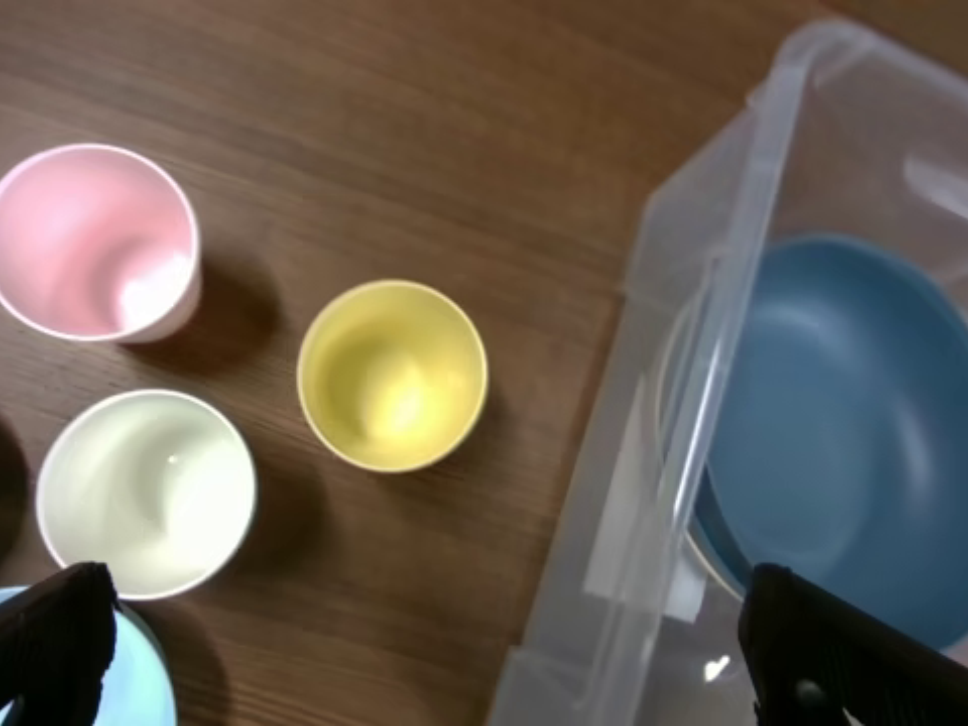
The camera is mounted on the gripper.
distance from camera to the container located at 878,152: 30.1cm.
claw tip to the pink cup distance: 27.6cm.
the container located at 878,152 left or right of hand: Right.
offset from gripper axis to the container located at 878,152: Right 20.7cm, up 2.8cm.
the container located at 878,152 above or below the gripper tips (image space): Above.
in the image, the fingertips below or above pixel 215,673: Above.
